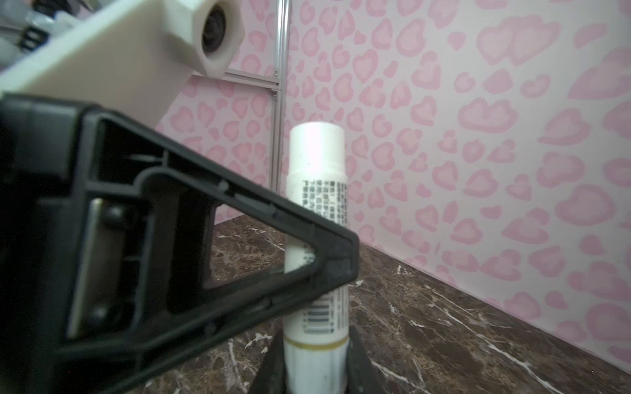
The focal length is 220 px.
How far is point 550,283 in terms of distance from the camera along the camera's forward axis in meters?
0.455

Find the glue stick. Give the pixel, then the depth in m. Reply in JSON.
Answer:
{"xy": [316, 190], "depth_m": 0.080}

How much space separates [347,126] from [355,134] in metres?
0.035

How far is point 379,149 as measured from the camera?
62.1cm

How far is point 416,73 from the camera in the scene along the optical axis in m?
0.534

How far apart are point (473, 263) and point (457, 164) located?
22.6cm

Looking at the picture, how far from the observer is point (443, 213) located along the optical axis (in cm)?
55.3

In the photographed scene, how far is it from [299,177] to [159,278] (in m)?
0.051

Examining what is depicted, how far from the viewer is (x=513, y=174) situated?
461 millimetres

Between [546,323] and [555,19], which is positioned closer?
[555,19]

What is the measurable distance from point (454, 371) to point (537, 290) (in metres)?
0.286

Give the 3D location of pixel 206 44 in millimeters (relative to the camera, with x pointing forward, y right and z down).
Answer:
(97, -47, -63)

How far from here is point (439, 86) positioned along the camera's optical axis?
1.679 ft

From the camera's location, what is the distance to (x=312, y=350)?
0.073 m

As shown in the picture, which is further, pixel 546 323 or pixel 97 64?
pixel 546 323

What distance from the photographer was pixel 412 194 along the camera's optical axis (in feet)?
1.934

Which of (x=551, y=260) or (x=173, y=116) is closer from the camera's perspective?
(x=551, y=260)

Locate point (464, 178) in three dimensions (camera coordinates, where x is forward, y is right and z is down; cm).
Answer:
(51.5, 35.0, -4.1)
